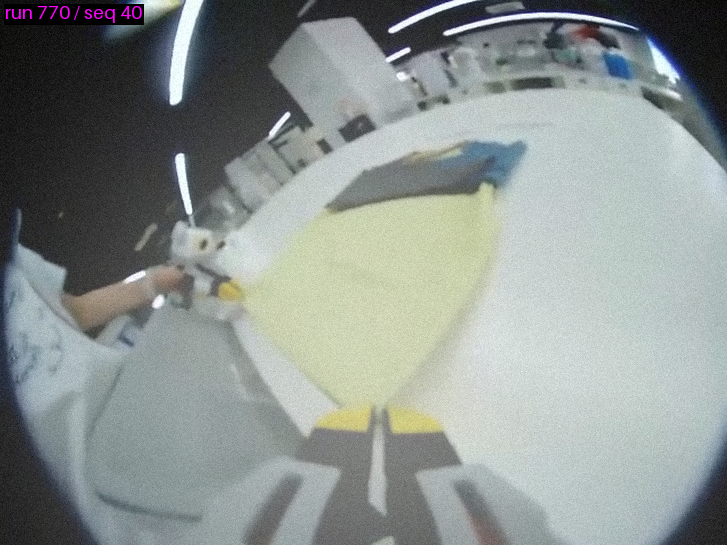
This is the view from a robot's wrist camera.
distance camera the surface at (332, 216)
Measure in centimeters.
41.6 centimeters
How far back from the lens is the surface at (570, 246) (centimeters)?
13.2 centimeters
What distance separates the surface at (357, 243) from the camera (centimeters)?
28.5 centimeters
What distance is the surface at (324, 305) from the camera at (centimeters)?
23.0 centimeters
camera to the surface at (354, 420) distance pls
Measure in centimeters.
9.4 centimeters
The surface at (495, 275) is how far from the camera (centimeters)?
15.9 centimeters
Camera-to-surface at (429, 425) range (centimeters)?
9.0 centimeters
